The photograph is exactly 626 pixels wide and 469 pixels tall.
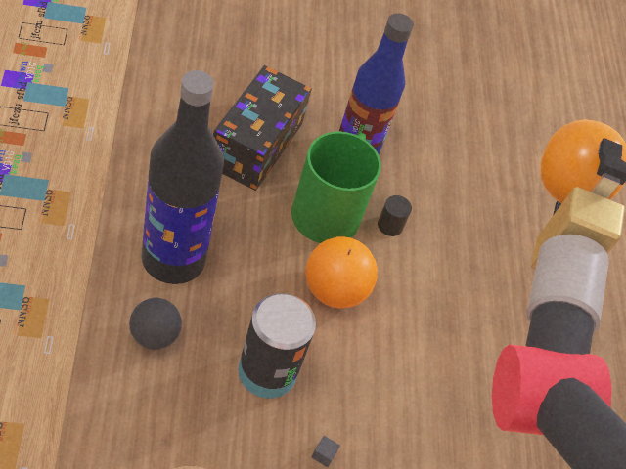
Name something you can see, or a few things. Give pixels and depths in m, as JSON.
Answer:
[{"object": "block", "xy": [326, 450], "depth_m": 1.079}, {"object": "ball", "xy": [156, 323], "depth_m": 1.091}]

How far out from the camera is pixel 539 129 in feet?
4.720

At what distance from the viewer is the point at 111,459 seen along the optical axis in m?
1.053

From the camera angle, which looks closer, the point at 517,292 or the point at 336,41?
the point at 517,292

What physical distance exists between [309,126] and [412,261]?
23.8 centimetres

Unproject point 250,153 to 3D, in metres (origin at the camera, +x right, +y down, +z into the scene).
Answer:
(-0.075, -0.097, 1.235)

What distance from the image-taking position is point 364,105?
1.245m

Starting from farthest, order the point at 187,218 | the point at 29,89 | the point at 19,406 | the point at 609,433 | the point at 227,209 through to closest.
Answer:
1. the point at 29,89
2. the point at 19,406
3. the point at 227,209
4. the point at 187,218
5. the point at 609,433

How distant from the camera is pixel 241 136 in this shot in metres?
1.237

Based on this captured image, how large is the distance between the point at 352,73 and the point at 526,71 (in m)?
0.267

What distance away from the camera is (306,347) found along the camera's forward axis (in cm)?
105.2

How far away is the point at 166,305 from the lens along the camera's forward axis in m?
1.106

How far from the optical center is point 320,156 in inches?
48.92

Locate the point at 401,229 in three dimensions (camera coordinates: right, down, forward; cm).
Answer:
(11.0, -0.7, 127.7)

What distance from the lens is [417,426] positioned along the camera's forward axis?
113.9 cm

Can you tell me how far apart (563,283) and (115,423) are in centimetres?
50.5

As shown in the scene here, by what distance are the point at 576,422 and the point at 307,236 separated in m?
0.583

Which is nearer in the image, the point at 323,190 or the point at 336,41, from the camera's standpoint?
the point at 323,190
